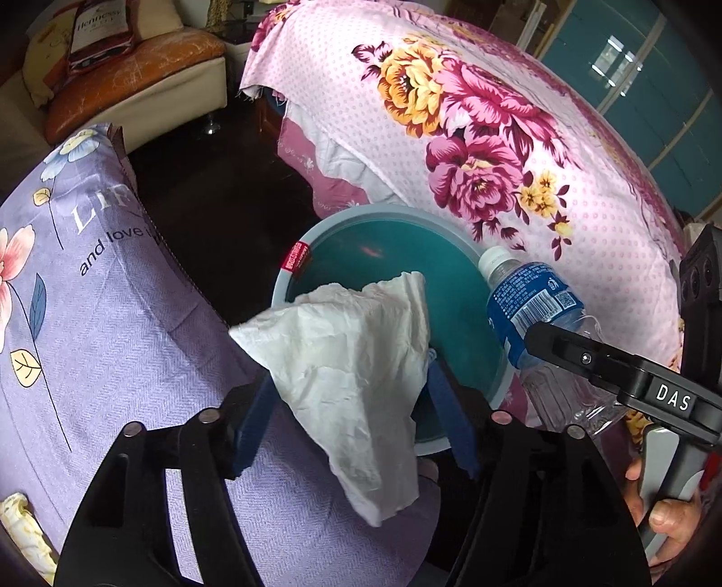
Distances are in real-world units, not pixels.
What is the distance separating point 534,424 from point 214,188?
105.6 cm

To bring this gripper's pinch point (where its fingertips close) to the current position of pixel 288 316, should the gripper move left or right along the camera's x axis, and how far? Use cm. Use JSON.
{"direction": "left", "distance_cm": 2.6}

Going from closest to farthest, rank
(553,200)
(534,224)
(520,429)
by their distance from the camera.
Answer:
(520,429) → (553,200) → (534,224)

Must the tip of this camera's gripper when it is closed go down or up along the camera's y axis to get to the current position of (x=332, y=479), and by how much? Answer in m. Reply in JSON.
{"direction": "down", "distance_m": 0.075}

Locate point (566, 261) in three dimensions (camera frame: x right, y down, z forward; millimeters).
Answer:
(239, -36, 240)

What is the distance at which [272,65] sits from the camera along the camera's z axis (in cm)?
37.2

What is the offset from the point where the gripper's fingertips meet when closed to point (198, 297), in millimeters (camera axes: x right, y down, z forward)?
(-114, -32, 51)

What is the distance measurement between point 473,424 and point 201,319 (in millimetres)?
166

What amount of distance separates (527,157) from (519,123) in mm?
42

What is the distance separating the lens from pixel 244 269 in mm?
725

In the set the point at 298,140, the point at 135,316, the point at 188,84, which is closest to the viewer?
the point at 135,316

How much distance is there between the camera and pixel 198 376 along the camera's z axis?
0.429 ft

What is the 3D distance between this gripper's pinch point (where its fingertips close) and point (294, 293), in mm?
118

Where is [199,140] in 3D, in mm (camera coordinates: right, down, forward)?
(-609, -607, 851)

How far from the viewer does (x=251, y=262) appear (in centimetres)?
73.7

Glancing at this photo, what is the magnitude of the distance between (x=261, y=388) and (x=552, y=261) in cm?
31.5

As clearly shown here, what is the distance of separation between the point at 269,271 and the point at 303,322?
670 mm

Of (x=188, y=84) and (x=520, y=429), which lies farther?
(x=188, y=84)

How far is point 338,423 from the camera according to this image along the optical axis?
97 mm

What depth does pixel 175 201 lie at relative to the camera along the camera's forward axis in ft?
2.45

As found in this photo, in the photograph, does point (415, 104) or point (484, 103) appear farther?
point (415, 104)

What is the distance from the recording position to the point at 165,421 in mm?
115

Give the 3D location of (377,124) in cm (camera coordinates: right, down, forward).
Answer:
(3.4, -23.3, 33.1)

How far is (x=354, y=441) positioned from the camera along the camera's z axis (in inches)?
3.77

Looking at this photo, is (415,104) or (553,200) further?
(415,104)

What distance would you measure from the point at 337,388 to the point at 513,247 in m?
0.29

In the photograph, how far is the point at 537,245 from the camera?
0.27 meters
